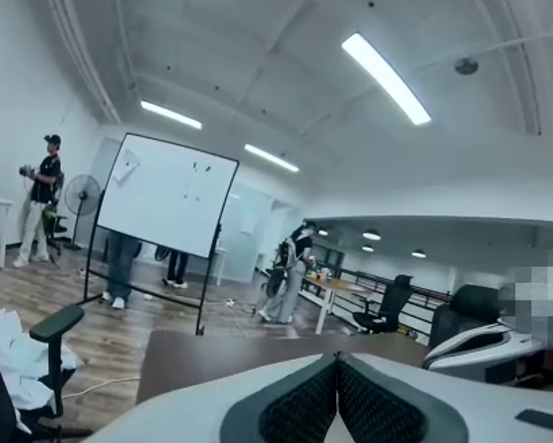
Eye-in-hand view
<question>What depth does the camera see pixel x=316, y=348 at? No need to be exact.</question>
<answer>About 0.64 m from the camera.</answer>
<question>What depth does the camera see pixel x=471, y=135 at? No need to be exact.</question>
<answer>About 2.13 m from the camera.</answer>
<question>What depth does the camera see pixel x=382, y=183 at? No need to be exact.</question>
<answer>About 3.55 m from the camera.</answer>
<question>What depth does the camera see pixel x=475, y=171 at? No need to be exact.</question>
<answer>About 2.00 m from the camera.</answer>
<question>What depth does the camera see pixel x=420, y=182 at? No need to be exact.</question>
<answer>About 2.81 m from the camera.</answer>
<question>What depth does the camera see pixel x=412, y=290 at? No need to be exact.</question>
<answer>About 2.21 m from the camera.</answer>
